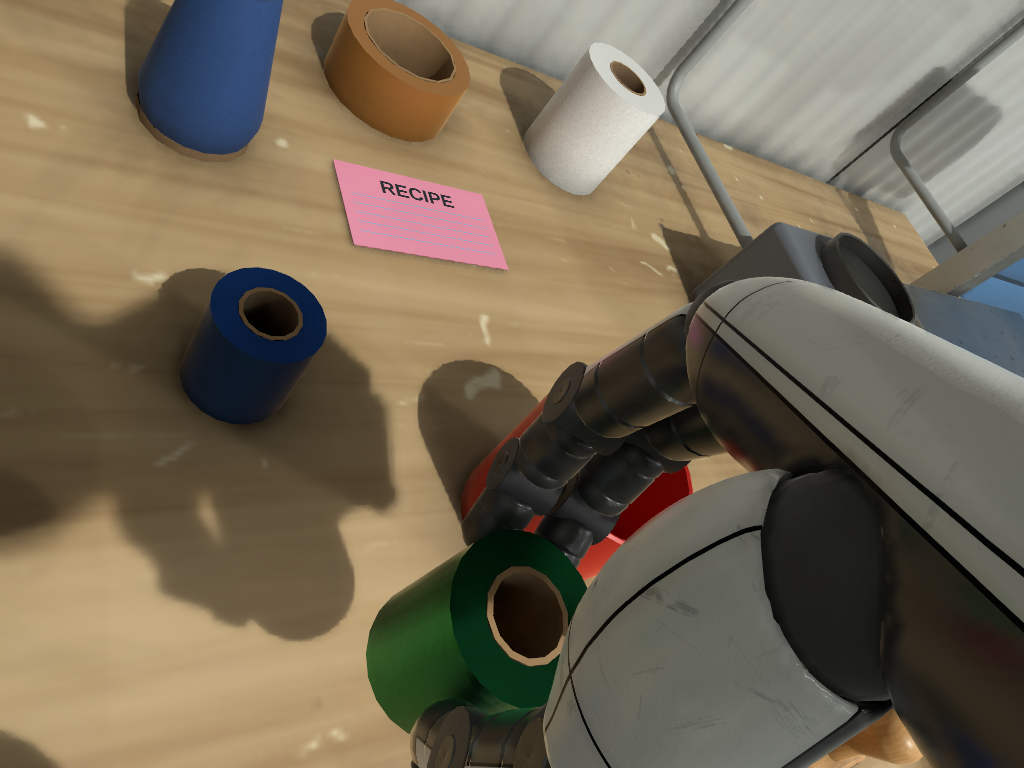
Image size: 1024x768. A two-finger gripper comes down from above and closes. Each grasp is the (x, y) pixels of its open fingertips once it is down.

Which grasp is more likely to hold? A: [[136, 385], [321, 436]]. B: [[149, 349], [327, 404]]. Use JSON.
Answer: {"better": "B", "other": "slips"}

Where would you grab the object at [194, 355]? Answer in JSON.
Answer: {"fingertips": [[176, 311], [321, 383]]}

